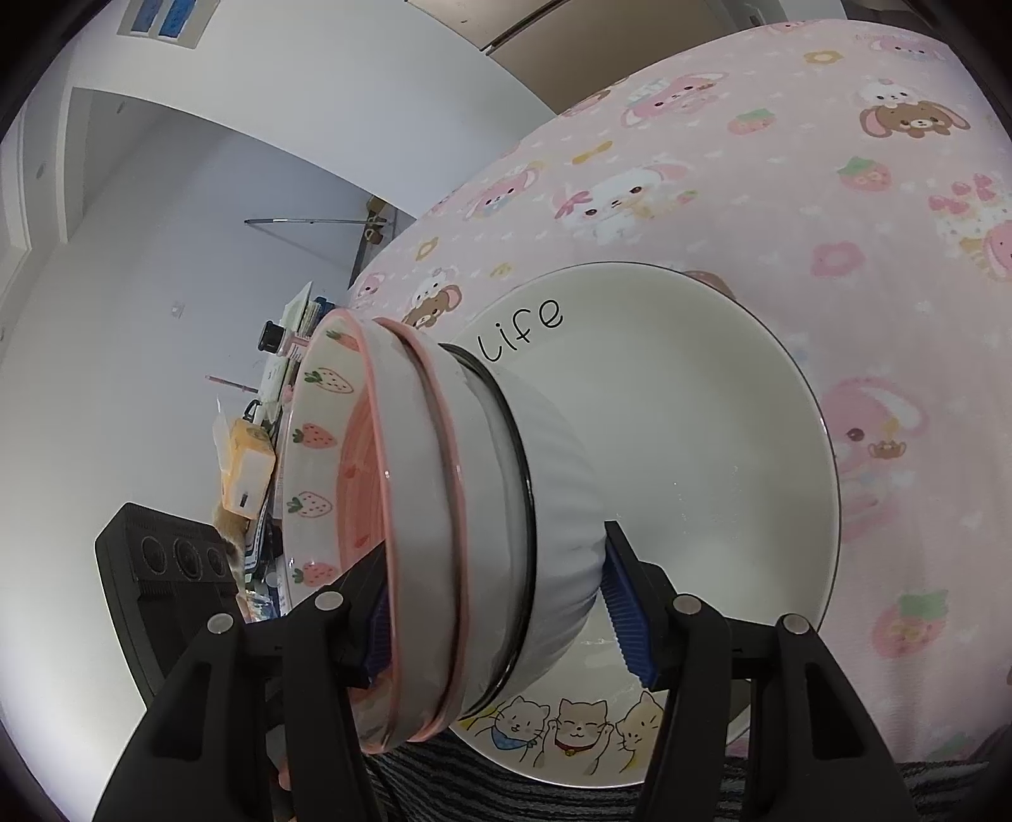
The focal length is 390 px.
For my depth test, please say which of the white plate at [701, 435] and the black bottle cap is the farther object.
The black bottle cap
